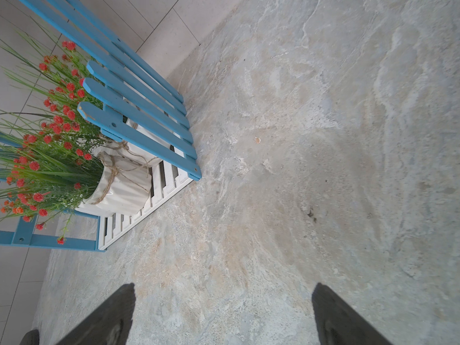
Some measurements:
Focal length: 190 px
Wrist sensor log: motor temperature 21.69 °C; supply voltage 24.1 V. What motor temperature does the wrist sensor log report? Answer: 21.69 °C
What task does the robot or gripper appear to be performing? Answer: No clear task is evident; the gripper holds nothing visible.
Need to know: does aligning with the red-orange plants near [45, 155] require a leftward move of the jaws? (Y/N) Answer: Y.
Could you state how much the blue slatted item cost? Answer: The price cannot be determined from the photo.
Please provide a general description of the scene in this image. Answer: The image shows a mottled grey and beige stone-like surface viewed at a tilt, with pale tiles along its upper left edge. At the left, green plants with small red flowers stand in a whitish pot within a blue and white slatted holder. Two dark gripper fingers are visible along the bottom edge.
